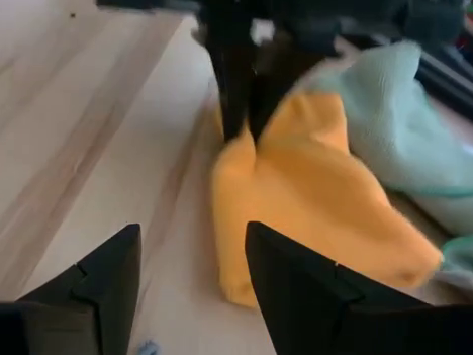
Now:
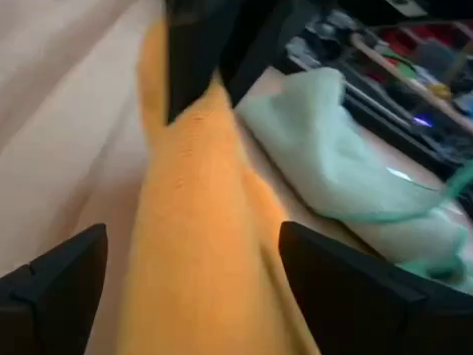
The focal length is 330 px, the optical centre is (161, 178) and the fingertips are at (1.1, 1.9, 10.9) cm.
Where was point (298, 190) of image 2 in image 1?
[369, 164]
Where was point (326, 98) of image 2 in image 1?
[401, 73]
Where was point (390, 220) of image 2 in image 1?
[458, 196]
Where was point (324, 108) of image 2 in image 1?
[398, 83]
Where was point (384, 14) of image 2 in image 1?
out of view
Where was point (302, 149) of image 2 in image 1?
[373, 123]
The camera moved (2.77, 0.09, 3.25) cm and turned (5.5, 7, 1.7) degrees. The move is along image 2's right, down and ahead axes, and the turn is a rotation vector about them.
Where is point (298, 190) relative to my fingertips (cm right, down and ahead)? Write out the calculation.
Match in image 1: (369, 164)
Lens distortion: small, but the point shifts too little to triangulate reliably
Estimated depth ≈ 25.5 cm
Right of the camera = (x - centre x) * depth / focal length = (298 - 161) * 25.5 / 330 = 10.6 cm
Down from the camera = (y - centre y) * depth / focal length = (190 - 178) * 25.5 / 330 = 0.9 cm
Offset = (right, down, depth) - fingertips = (10.6, 0.9, 25.5) - (1.1, 1.9, 10.9) = (9.5, -1.0, 14.6) cm
Would the fingertips close on that exact spot? no
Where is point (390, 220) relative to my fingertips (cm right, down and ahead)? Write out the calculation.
Match in image 1: (458, 196)
Lens distortion: small
With the camera's turn undone = (458, 196) rotated by (-5.5, -7, -1.7) degrees = (395, 217)
Shift in x = 395 - 390 = 5 px, too small to triangulate
Estimated depth ≈ 23.5 cm
Right of the camera ≈ 16.5 cm
Down from the camera ≈ 3.0 cm
Offset = (right, down, depth) - fingertips = (16.5, 3.0, 23.5) - (1.1, 1.9, 10.9) = (15.4, 1.1, 12.6) cm
Would the fingertips close on that exact spot? no
